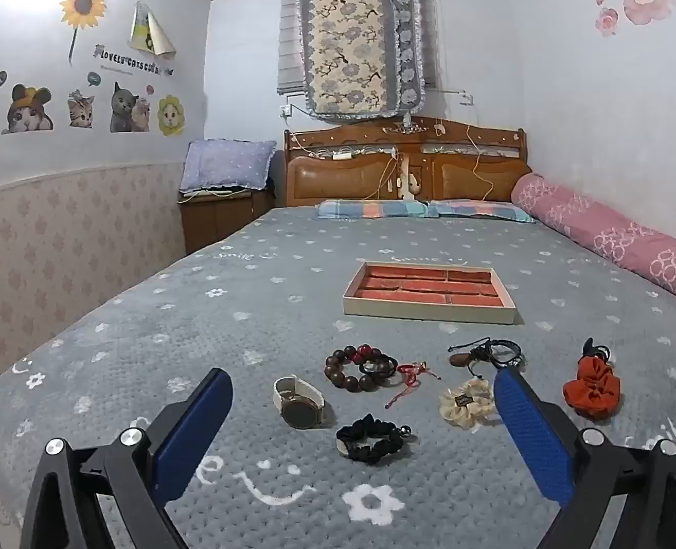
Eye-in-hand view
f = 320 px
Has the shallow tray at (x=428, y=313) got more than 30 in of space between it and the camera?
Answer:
No
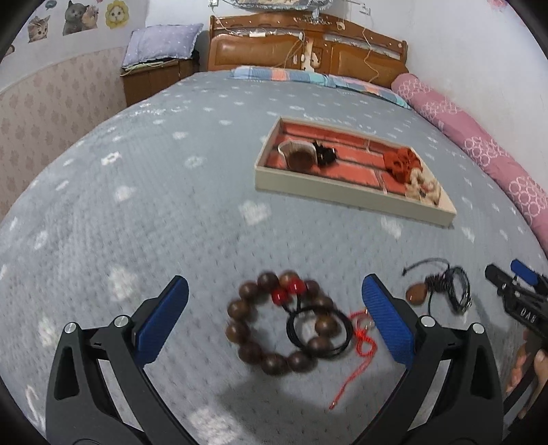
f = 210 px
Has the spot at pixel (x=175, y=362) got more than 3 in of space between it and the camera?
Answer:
Yes
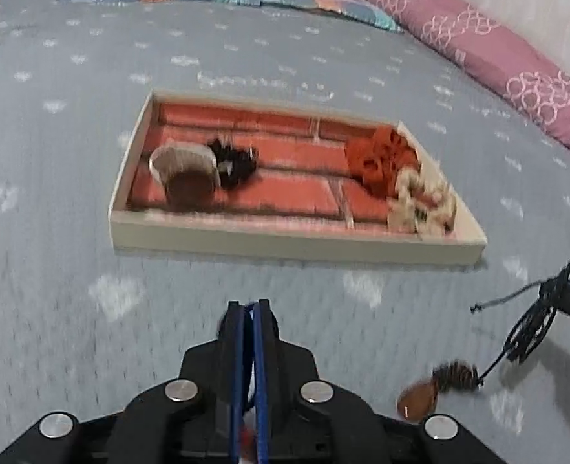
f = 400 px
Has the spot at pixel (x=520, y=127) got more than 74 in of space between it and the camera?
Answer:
No
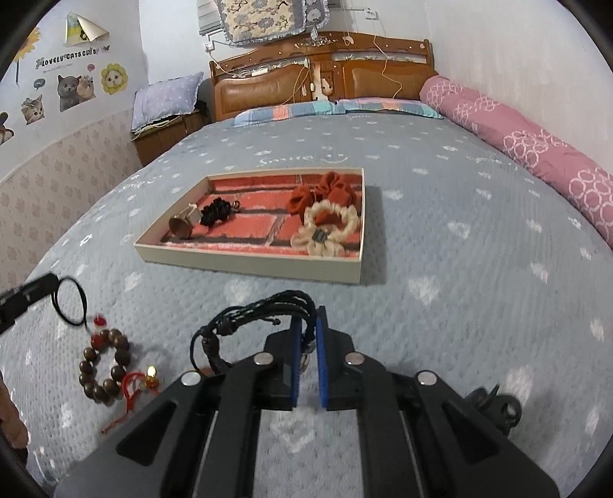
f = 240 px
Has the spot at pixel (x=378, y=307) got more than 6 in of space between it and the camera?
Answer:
Yes
